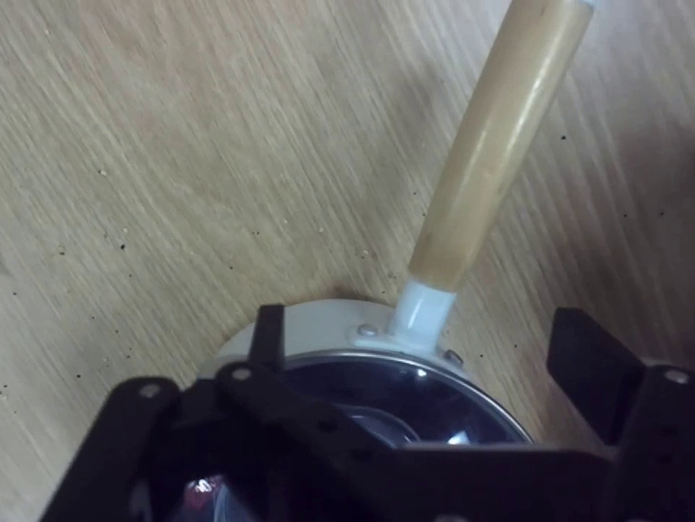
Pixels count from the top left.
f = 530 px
<question>Which one is less deep in the scene, point (688,96) or the handle near (498,152)?</question>
<answer>handle near (498,152)</answer>
<question>dist point (688,96) to the handle near (498,152) in inches? Just the number.</question>
<answer>5.6</answer>
<question>Depth to point (688,336), please. Give it in inches. Just the number.</question>
<answer>11.0</answer>
<question>What depth would a depth sensor at the camera report for point (238,236) in inches? Just the number.</question>
<answer>10.4</answer>
